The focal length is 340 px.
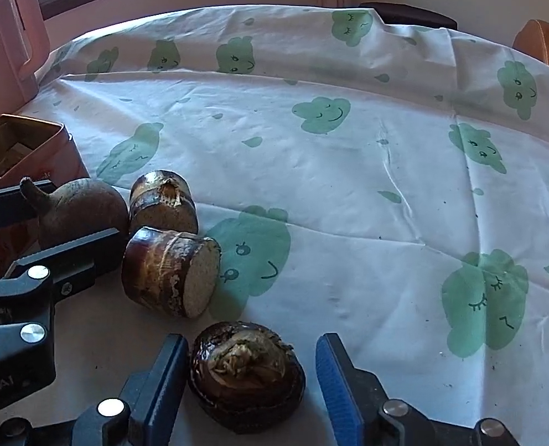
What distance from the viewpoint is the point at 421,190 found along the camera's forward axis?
0.607 ft

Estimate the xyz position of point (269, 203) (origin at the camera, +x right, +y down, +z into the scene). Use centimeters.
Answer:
(-0.3, -1.0, 18.2)

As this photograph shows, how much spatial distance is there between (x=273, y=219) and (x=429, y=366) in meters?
0.102

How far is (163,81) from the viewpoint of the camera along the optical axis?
1.063 ft

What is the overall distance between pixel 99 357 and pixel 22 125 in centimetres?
22.0

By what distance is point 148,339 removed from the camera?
12.6 cm

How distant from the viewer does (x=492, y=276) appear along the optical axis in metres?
0.138

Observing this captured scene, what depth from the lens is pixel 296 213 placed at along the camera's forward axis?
0.175 metres

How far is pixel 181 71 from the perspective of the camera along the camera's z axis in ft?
1.099

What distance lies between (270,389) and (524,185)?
0.219 metres

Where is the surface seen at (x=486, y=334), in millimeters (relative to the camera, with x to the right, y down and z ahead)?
(90, 44, 117)

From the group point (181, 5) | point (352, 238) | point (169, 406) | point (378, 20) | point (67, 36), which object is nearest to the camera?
point (169, 406)

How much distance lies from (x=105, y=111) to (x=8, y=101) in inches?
9.04

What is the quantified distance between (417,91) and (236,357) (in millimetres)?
280

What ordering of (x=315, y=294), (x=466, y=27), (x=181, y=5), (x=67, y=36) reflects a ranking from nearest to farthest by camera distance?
(x=315, y=294) → (x=67, y=36) → (x=181, y=5) → (x=466, y=27)

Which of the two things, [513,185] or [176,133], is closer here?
[513,185]

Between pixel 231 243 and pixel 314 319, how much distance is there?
5.6 centimetres

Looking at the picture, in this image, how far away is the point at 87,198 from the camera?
0.430 feet

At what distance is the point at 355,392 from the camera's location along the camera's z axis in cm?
7.8

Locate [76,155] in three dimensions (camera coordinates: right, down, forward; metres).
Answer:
(-0.125, -0.046, 0.187)

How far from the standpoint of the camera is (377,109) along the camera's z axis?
0.261 meters

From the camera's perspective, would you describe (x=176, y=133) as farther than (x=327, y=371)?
Yes

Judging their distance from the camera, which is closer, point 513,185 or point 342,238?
point 342,238
